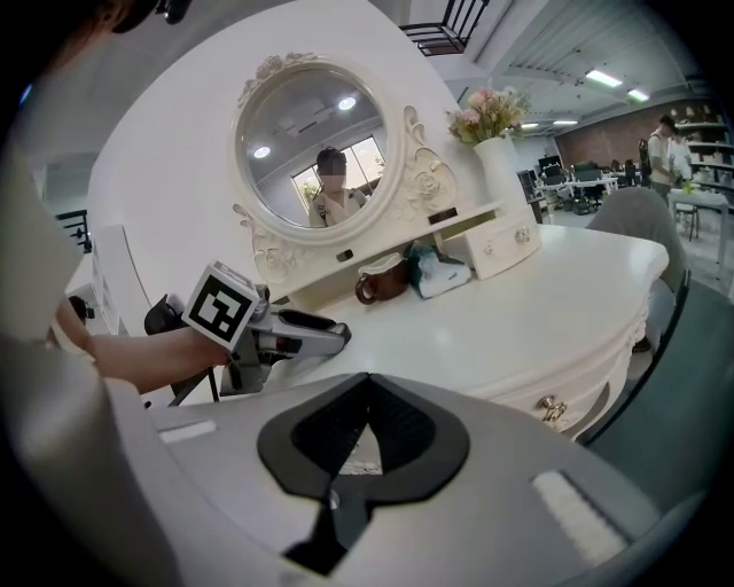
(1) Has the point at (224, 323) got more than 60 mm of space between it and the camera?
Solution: Yes
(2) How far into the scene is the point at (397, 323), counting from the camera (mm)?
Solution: About 239 mm.
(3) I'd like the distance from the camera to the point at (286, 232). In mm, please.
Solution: 466 mm, roughly.
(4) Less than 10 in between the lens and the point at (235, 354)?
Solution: Yes
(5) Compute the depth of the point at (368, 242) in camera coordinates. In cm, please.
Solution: It's about 47.2 cm away.
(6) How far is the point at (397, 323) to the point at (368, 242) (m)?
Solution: roughly 0.297 m
